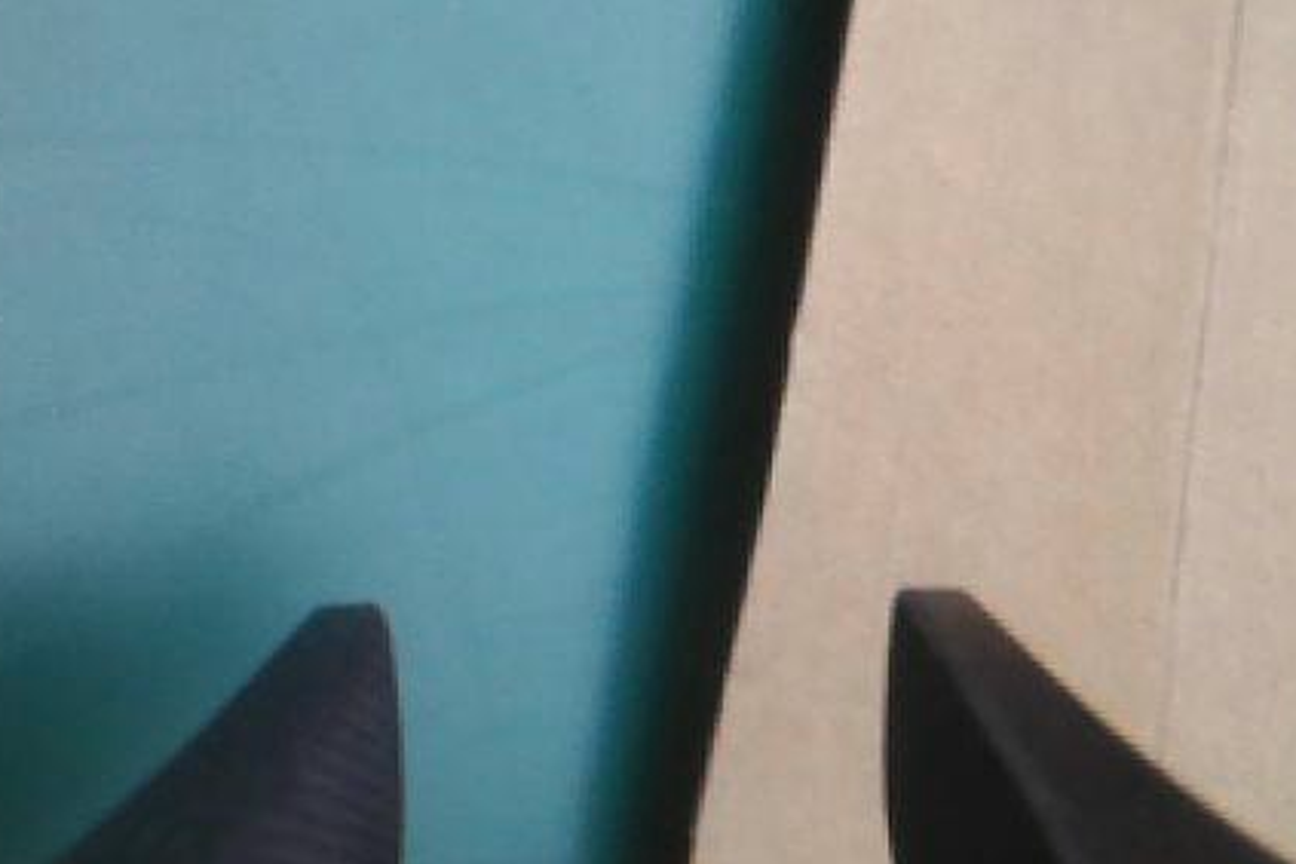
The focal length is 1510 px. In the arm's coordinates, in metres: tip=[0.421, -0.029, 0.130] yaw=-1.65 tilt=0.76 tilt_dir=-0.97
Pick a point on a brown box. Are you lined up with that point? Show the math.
Brown box: at (1101, 415)
Where the gripper would land if lowered vertically: (328, 641)
Gap right in the image ≈ 0.137 m
Gap up in the image ≈ 0.023 m
Image right, in the arm's axes = (cos(yaw), sin(yaw)) = (cos(-1.65), sin(-1.65)) = (-0.079, -0.997)
Image up, in the arm's axes = (-sin(yaw), cos(yaw)) = (0.997, -0.079)
Move = gap right × image right + gap up × image up = 0.137 × (-0.079, -0.997) + 0.023 × (0.997, -0.079) = (0.012, -0.138) m
Target = tip + move = (0.421, -0.029) + (0.012, -0.138) = (0.433, -0.167) m
Length of the move = √(0.012² + (-0.138)²) = 0.139 m
Lined up (within 0.02 m)? 0.139 ≥ 0.02, so no
